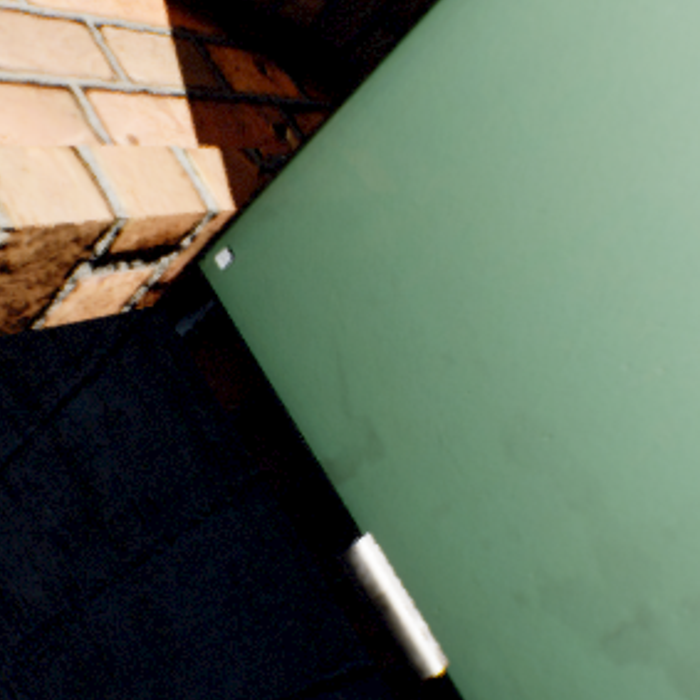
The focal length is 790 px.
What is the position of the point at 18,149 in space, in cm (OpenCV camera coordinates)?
(-27, -16, 61)

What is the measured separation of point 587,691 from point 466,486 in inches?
7.4

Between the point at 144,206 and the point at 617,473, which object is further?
the point at 144,206

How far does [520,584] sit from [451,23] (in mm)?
460

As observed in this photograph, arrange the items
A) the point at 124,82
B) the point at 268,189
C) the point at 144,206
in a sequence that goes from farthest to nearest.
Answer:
the point at 124,82 → the point at 268,189 → the point at 144,206

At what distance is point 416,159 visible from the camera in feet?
2.14

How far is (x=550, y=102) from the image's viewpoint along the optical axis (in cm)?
58

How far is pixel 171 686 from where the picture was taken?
1517 mm

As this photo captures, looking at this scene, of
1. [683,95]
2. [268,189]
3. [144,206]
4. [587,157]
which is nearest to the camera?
[683,95]

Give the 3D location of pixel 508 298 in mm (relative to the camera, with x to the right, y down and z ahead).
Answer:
(123, -43, 634)

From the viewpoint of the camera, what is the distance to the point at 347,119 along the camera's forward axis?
2.23ft

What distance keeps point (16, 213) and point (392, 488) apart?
40 cm

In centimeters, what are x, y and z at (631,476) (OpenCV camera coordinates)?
(21, 9, 61)

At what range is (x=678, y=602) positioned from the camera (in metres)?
0.61

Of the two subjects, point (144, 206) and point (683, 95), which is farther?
point (144, 206)

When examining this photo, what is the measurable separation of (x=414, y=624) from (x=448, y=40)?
51cm

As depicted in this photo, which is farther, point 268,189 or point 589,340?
point 268,189

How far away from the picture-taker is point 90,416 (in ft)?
4.85

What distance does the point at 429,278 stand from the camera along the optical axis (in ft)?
2.19

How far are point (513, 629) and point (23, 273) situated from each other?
51 centimetres

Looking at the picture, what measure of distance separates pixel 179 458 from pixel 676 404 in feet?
3.19

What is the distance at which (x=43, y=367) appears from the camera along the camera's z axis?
1496 mm

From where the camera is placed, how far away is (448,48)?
618 millimetres
